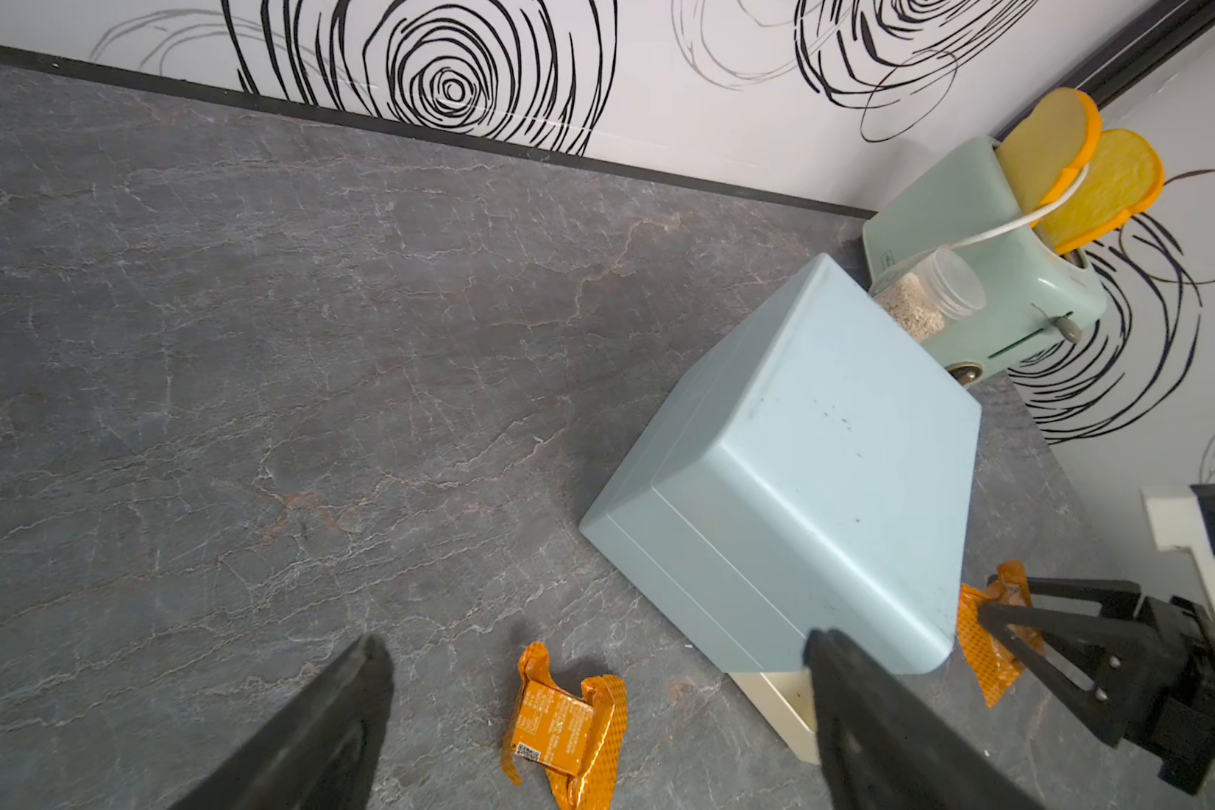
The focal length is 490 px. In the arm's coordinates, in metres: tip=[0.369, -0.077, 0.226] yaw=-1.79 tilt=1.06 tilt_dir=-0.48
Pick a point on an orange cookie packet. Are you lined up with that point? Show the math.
Orange cookie packet: at (567, 731)
Going straight down, the gripper lands at: (435, 673)
Gap right in the picture ~ 0.070 m
Gap up in the picture ~ -0.026 m
Picture right, in the arm's axes = (cos(yaw), sin(yaw)) = (cos(-1.79), sin(-1.79)) = (-0.217, -0.976)
Picture up, in the arm's axes = (-sin(yaw), cos(yaw)) = (0.976, -0.217)
Move = gap right * picture right + gap up * picture up = 0.070 * (-0.217, -0.976) + (-0.026) * (0.976, -0.217) = (-0.041, -0.063) m
New position = tip + move = (0.369, -0.077) + (-0.041, -0.063) = (0.328, -0.140) m
Distance to move = sqrt((-0.041)**2 + (-0.063)**2) = 0.075 m
Lined up (within 0.02 m)? 0.075 >= 0.02, so no
